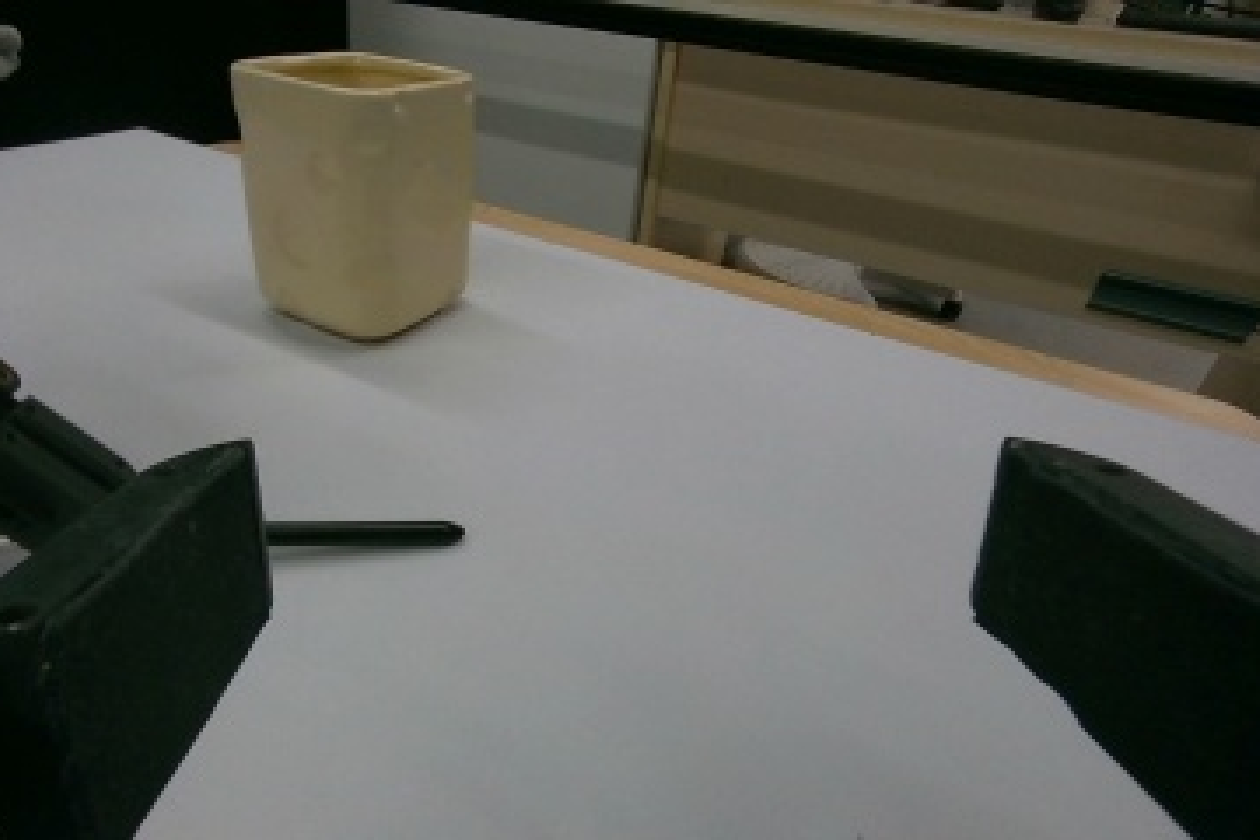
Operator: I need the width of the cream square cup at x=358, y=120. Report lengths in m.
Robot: About 0.097 m
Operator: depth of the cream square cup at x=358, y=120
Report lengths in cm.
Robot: About 28.6 cm
